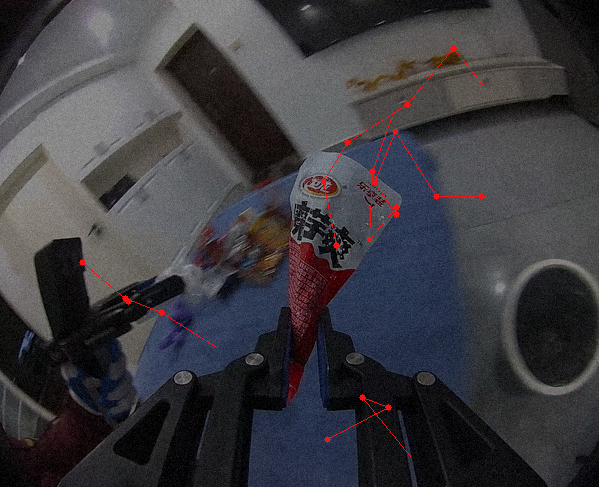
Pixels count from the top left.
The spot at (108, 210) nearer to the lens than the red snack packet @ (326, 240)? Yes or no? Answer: no
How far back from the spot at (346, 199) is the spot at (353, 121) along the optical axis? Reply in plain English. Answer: Looks like 1.422 m.
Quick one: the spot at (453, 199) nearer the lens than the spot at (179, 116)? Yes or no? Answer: yes
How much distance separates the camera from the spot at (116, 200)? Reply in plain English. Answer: 1.552 m from the camera.
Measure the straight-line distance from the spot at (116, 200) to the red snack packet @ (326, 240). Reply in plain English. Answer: They're about 2.310 m apart.
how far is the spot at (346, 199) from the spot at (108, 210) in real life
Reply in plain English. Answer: approx 2.258 m
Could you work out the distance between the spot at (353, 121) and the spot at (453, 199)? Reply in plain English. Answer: Around 1.098 m, point to point.
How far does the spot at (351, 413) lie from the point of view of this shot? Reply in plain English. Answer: It's 0.140 m away.
